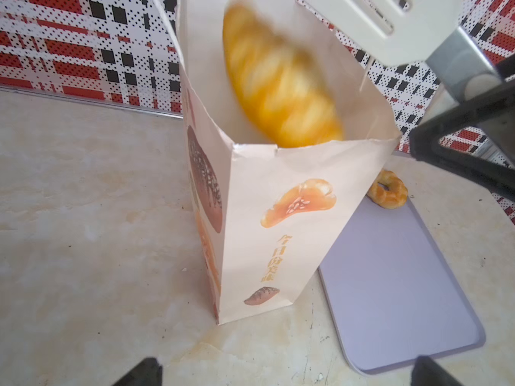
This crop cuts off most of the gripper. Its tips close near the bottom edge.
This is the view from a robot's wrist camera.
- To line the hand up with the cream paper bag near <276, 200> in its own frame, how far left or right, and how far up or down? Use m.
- You'd move 0.004 meters left and 0.026 meters up.
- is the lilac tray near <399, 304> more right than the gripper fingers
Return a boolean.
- true
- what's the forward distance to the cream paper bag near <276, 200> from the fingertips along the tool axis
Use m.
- About 0.095 meters, forward only.
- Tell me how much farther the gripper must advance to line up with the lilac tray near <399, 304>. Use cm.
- Estimated 25.8 centimeters.
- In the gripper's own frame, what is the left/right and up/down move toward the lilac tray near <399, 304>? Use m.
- Go 0.187 meters right and 0.207 meters down.
